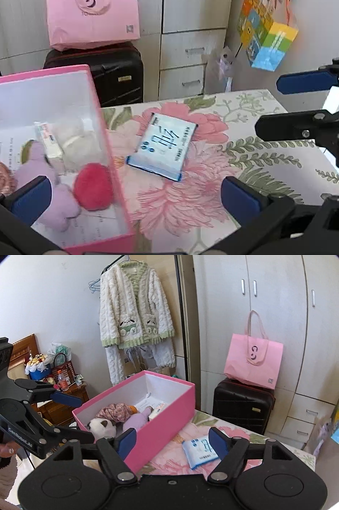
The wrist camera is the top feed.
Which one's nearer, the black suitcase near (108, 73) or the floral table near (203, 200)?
floral table
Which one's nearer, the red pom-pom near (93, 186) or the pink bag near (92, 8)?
red pom-pom
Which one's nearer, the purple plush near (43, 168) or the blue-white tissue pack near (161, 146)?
purple plush
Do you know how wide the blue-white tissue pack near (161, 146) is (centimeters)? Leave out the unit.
7.3
